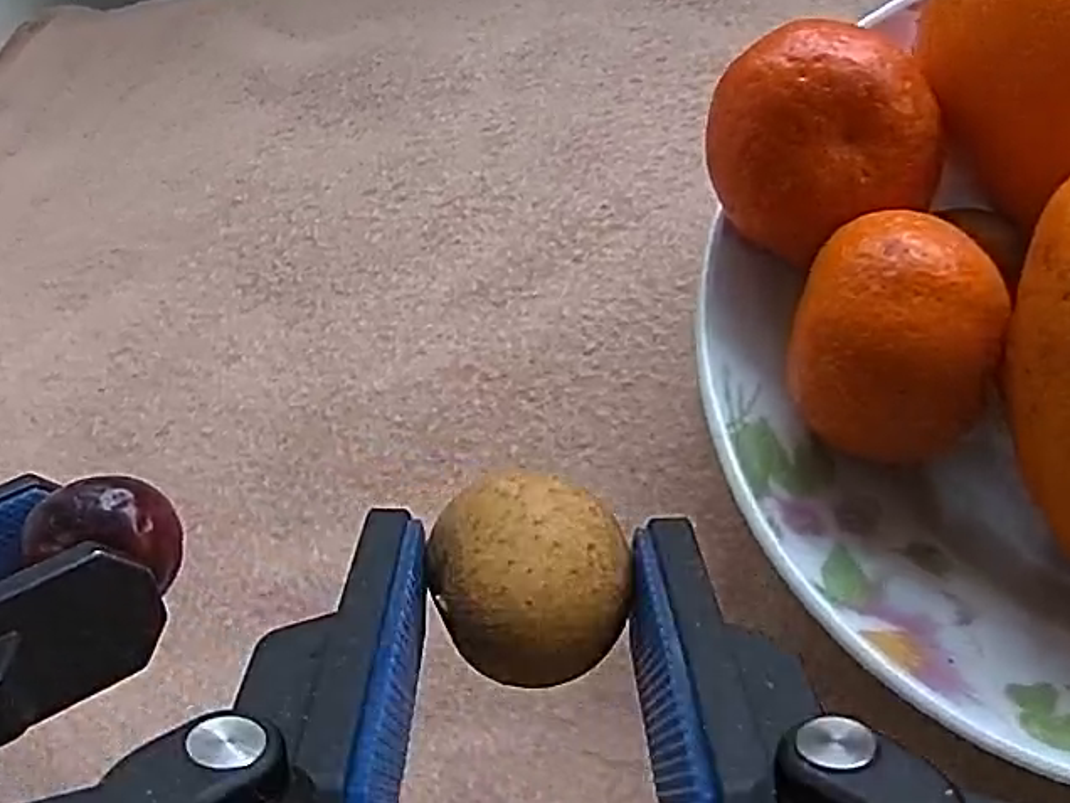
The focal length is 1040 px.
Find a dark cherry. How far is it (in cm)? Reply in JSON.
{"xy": [130, 515], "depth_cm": 13.1}
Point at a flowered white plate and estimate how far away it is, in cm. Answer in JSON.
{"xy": [932, 569], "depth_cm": 14.1}
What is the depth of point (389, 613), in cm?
10.0
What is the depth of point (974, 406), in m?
0.136
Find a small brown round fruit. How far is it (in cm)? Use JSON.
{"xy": [530, 554], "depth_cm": 11.1}
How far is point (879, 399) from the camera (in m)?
0.140
